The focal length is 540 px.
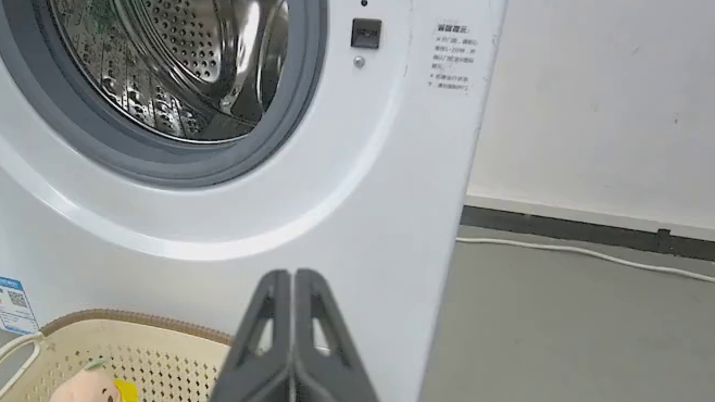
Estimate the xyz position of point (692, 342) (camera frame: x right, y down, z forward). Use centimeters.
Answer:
(51.1, 21.9, 86.9)

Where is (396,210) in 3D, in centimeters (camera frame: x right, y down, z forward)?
(3.2, 0.8, 48.4)

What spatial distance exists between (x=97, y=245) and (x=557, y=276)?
775 mm

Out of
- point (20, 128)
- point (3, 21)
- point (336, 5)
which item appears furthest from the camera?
point (20, 128)

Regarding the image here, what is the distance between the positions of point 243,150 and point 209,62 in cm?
42.1

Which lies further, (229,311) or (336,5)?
(229,311)

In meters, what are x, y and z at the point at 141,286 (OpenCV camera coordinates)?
(-0.257, 0.100, 0.600)

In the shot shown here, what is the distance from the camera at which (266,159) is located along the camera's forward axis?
0.51 metres

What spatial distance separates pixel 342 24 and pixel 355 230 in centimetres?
17.9

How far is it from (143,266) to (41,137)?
18.0 cm

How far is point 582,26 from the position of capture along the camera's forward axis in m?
0.90

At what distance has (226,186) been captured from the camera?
531 millimetres

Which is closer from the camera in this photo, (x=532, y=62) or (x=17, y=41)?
(x=17, y=41)

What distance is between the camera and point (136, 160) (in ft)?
1.78

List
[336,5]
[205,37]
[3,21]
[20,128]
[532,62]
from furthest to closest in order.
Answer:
[532,62]
[205,37]
[20,128]
[3,21]
[336,5]

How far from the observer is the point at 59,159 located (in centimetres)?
55.6

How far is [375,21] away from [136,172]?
0.963 feet

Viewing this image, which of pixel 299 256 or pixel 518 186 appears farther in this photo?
pixel 518 186

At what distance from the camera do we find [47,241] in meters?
0.60

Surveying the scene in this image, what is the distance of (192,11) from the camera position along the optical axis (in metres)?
0.82

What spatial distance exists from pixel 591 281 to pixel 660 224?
0.17 metres

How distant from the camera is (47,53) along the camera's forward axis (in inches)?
21.37

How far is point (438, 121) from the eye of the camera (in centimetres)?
43.8
